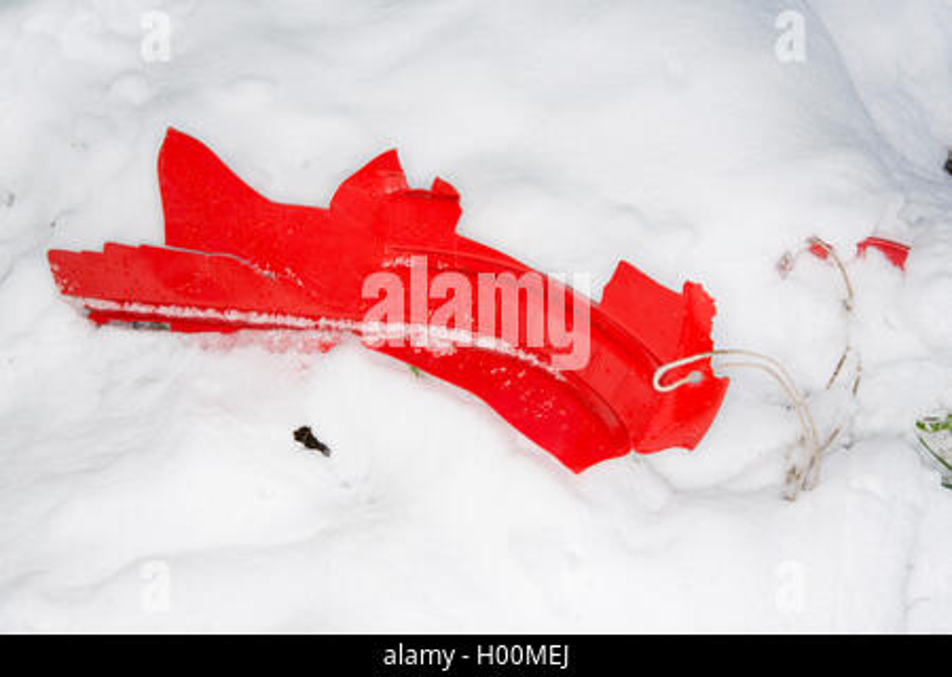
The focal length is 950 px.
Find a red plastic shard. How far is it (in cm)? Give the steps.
Position in the image: (411, 301)
Edge pixels: (56, 250), (722, 390)
Span in pixels = √((722 − 56)² + (390 − 250)²) = 681 px
Physical span ≈ 45.9 cm
Depth = focal length × physical span ÷ span in pixels = 950 × 45.9 ÷ 681 = 64.0 cm
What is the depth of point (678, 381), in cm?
61.6
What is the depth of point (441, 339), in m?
0.649
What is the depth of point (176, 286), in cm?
66.1
